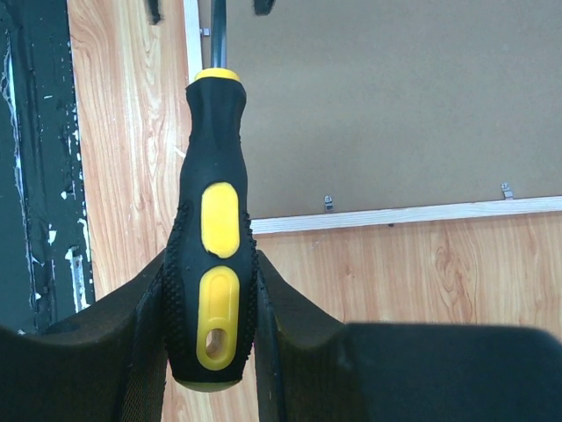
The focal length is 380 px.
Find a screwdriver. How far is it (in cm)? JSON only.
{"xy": [210, 263], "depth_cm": 10.7}
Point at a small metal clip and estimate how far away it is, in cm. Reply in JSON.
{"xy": [507, 192], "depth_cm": 37.3}
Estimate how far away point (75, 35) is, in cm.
39.5
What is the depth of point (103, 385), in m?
0.063
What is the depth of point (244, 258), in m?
0.112
